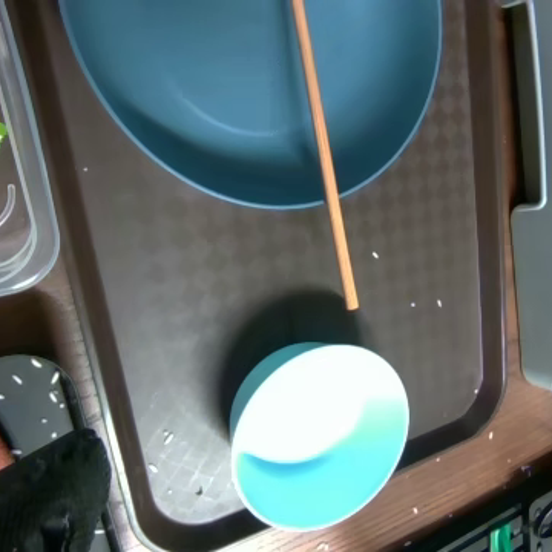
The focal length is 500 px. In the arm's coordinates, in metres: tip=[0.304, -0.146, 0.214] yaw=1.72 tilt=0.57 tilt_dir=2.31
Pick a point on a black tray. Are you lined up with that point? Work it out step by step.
Black tray: pixel (204, 275)
Spot straight below the gripper: (151, 282)
Error right in the image ≈ 0.031 m
Error up in the image ≈ 0.002 m
Image right, in the arm's axes = (cos(yaw), sin(yaw)) = (cos(1.72), sin(1.72)) = (-0.149, 0.989)
Image up, in the arm's axes = (-sin(yaw), cos(yaw)) = (-0.989, -0.149)
Move = error right × image right + error up × image up = 0.031 × (-0.149, 0.989) + 0.002 × (-0.989, -0.149) = (-0.007, 0.030) m
New position = tip + move = (0.304, -0.146) + (-0.007, 0.030) = (0.297, -0.116) m
Distance to move = √((-0.007)² + 0.030²) = 0.031 m
Lined up (within 0.02 m)? 0.031 ≥ 0.02, so no
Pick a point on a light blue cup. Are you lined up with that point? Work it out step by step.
Light blue cup: pixel (321, 399)
Spot straight below the gripper: (151, 282)
Error right in the image ≈ 0.108 m
Error up in the image ≈ -0.089 m
Image right, in the arm's axes = (cos(yaw), sin(yaw)) = (cos(1.72), sin(1.72)) = (-0.149, 0.989)
Image up, in the arm's axes = (-sin(yaw), cos(yaw)) = (-0.989, -0.149)
Move = error right × image right + error up × image up = 0.108 × (-0.149, 0.989) + (-0.089) × (-0.989, -0.149) = (0.072, 0.120) m
New position = tip + move = (0.304, -0.146) + (0.072, 0.120) = (0.376, -0.026) m
Distance to move = √(0.072² + 0.120²) = 0.140 m
Lined up (within 0.02 m)? 0.140 ≥ 0.02, so no
